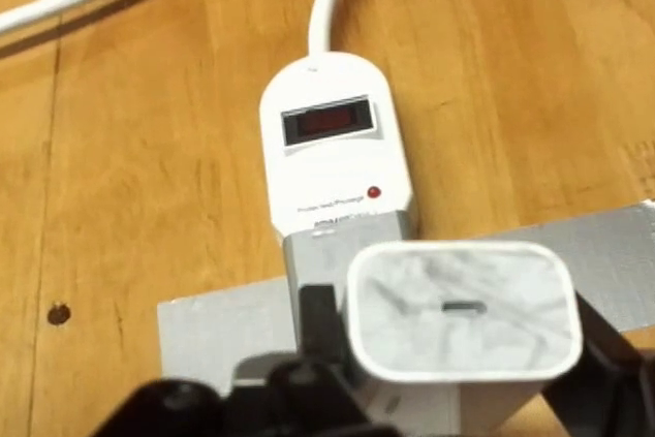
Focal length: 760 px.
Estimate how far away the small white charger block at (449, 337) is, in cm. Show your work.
True span ≈ 4.2 cm
Edge pixels: (348, 337), (581, 337)
Apparent span = 581 − 348 = 233 px
Depth = focal length × true span ÷ apparent span = 760 × 4.2 ÷ 233 = 13.7 cm
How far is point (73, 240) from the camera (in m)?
0.312
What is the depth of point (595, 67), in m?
0.307
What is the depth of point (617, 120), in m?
0.294
